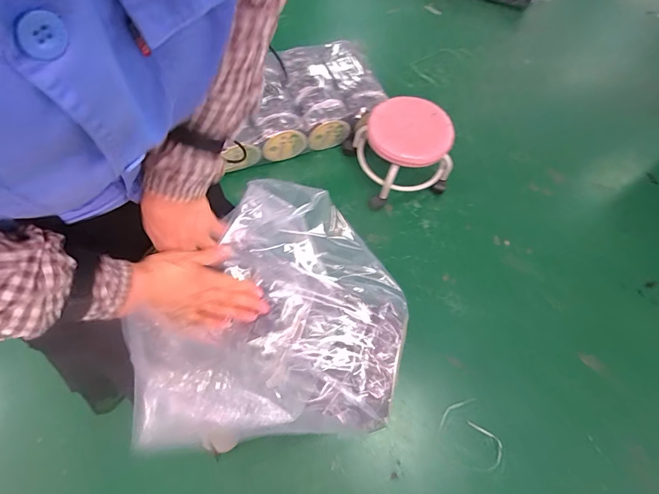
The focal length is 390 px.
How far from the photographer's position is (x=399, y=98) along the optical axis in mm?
1252

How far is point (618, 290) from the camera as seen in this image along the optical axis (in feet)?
4.871

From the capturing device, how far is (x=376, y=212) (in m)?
1.349

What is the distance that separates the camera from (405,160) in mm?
1208

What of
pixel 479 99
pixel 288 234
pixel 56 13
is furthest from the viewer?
pixel 479 99

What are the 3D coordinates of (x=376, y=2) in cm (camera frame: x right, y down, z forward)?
(24.8, -129.4, 204.2)

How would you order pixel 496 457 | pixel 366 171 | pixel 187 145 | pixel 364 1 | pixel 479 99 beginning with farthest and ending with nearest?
pixel 364 1
pixel 479 99
pixel 366 171
pixel 496 457
pixel 187 145

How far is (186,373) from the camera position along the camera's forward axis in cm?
49.9

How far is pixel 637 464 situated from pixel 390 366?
1.006 metres

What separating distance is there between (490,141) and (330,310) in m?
1.324

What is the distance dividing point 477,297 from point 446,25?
4.205ft

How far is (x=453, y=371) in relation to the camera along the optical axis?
113.7 centimetres

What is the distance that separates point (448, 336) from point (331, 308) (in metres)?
0.762

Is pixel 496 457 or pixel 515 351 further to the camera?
pixel 515 351

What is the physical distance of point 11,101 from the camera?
0.508 ft

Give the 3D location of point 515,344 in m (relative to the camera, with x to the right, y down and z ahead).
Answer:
(0.546, 0.284, 1.167)

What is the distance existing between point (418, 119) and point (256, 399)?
1.006m

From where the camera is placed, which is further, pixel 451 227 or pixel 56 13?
pixel 451 227

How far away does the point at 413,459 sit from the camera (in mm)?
1044

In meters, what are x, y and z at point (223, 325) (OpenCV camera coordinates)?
(-0.140, 0.103, 0.518)

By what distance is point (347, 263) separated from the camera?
56.8cm

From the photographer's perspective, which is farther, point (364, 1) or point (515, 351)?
point (364, 1)

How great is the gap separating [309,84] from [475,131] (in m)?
0.689
